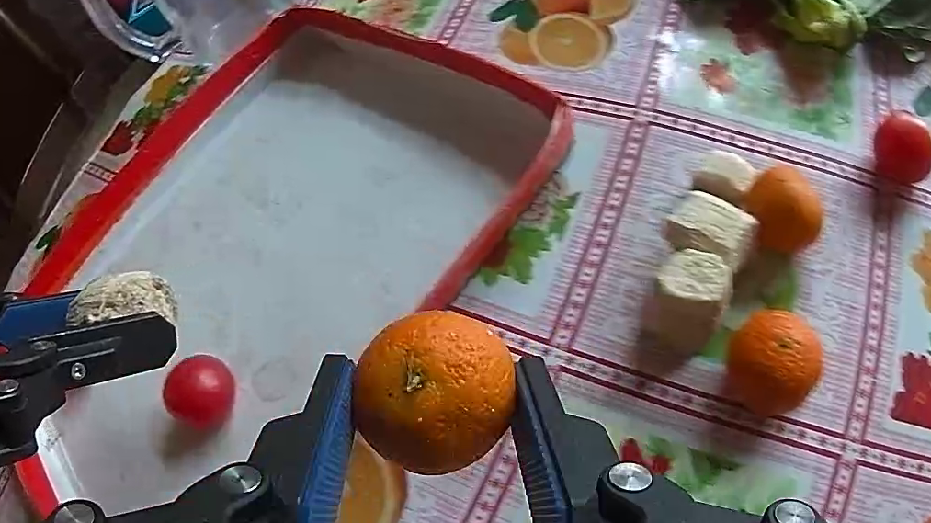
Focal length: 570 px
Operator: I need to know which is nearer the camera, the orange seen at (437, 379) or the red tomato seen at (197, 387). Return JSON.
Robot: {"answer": "orange"}
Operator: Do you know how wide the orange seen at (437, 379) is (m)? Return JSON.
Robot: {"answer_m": 0.032}
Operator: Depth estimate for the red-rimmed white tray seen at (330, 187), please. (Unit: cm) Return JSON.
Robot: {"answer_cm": 28.1}
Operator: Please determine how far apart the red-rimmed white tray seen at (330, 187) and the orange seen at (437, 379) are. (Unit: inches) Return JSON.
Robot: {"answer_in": 7.5}
